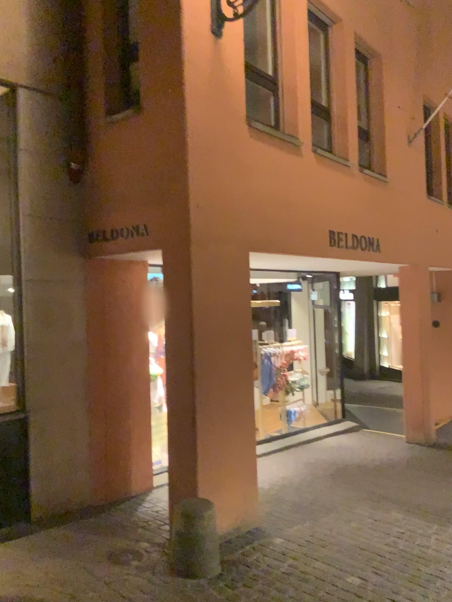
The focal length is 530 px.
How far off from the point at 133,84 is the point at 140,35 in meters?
0.40

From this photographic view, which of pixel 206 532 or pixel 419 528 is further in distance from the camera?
pixel 419 528

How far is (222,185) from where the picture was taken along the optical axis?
4094mm

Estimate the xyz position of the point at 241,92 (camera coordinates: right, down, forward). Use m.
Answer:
(0.13, -1.73, 4.31)

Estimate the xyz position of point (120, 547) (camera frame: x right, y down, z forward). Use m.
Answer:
(-0.71, 1.67, 3.59)

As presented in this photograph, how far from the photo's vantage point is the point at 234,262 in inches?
165

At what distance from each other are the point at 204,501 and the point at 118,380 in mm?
1609

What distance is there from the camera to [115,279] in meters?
4.74

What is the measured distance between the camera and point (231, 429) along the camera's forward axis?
408cm

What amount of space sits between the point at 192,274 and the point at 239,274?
0.56m

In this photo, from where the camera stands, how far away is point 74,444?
439cm

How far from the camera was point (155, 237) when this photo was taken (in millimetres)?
3766

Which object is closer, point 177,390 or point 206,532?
point 206,532

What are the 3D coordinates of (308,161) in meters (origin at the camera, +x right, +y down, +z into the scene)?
(0.78, -1.33, 4.97)

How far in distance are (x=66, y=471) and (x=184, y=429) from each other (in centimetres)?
130

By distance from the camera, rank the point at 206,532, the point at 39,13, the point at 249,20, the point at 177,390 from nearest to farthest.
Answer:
the point at 206,532 < the point at 177,390 < the point at 39,13 < the point at 249,20

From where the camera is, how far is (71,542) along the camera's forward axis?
365 cm

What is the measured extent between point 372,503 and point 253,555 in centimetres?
150

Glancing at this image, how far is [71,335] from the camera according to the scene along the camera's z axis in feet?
14.4

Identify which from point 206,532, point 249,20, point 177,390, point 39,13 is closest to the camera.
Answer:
point 206,532

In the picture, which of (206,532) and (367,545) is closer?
(206,532)

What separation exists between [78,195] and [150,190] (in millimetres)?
858

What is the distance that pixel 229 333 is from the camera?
4.09m
